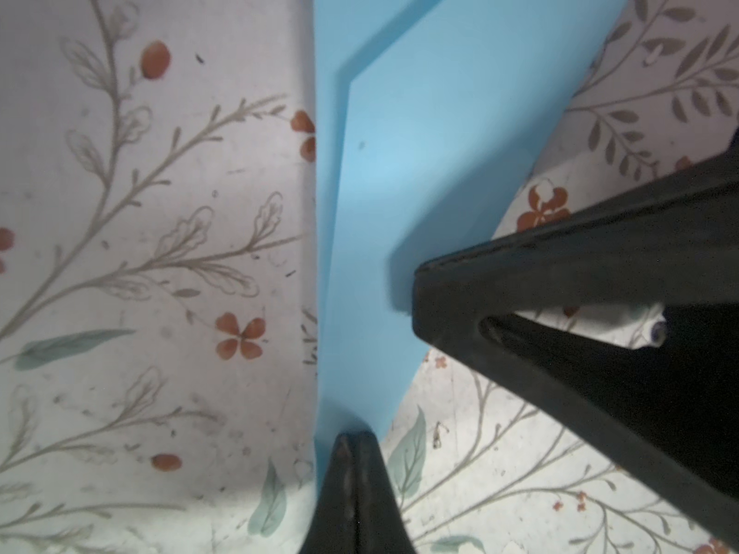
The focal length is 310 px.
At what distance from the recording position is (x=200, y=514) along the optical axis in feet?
0.307

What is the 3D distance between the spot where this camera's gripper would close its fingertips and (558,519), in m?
0.088

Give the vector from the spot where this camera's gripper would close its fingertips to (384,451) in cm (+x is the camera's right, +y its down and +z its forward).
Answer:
(0.9, 0.2, 0.6)

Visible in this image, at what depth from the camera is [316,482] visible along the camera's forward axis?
0.321 ft

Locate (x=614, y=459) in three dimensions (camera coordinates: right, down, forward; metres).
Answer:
(0.049, 0.034, 0.065)

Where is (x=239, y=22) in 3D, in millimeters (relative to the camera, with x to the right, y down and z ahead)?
(-30, -55, 70)

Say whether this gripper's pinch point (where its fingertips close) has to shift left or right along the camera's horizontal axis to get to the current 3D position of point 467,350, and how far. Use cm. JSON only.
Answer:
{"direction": "right", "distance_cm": 2.7}

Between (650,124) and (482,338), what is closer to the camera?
(482,338)

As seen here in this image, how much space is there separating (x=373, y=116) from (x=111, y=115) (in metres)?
0.060

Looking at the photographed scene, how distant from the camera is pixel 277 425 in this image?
0.302 ft

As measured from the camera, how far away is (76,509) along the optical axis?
0.086 meters

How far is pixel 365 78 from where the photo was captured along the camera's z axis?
7.3cm

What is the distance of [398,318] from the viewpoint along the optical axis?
0.086 m

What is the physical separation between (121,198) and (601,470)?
0.576 ft

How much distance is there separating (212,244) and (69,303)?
0.124 feet

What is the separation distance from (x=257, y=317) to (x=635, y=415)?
0.288ft

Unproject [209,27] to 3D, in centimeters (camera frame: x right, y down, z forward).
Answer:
(-3.6, -5.3, 6.9)

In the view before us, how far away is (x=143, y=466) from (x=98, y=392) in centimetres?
2.4

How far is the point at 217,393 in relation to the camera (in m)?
0.087

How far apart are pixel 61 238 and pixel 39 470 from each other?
62 millimetres

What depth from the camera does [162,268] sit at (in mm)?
77

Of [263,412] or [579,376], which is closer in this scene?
[579,376]

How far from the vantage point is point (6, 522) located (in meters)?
0.083

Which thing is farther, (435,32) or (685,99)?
(685,99)

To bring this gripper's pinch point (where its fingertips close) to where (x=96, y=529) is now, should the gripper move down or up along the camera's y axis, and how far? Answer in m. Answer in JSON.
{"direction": "down", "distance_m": 0.020}
